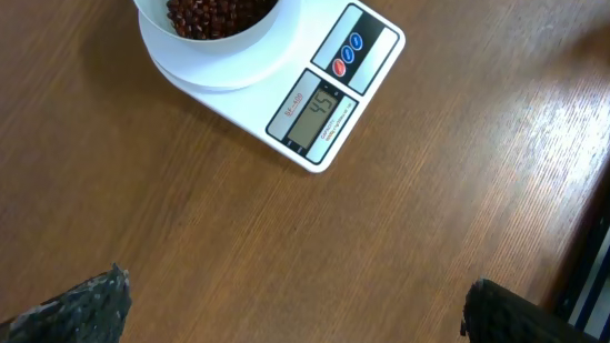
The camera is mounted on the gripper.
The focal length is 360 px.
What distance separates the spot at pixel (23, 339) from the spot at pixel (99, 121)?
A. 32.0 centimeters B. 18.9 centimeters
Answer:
A
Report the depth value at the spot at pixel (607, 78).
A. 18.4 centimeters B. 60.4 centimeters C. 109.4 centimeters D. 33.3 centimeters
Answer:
D
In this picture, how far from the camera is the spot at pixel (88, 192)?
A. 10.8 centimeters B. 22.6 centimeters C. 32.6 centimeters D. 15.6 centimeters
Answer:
C
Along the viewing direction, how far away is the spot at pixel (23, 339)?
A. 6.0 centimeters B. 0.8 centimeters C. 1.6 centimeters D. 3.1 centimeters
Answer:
A
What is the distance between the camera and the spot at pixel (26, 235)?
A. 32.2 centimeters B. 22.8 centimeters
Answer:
A
